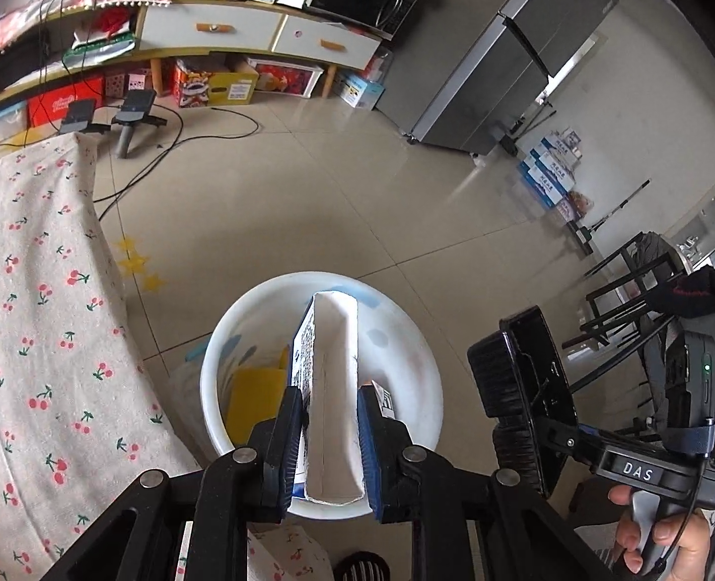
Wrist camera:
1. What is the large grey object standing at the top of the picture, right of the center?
It is a refrigerator.
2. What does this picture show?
A black two-fingered gripper holds an open white carton over a round white bin in a room with a tiled floor.
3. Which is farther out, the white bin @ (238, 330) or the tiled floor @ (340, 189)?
tiled floor
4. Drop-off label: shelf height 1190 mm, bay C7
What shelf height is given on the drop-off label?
The shelf height is 1190 mm.
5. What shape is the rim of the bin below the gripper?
Round
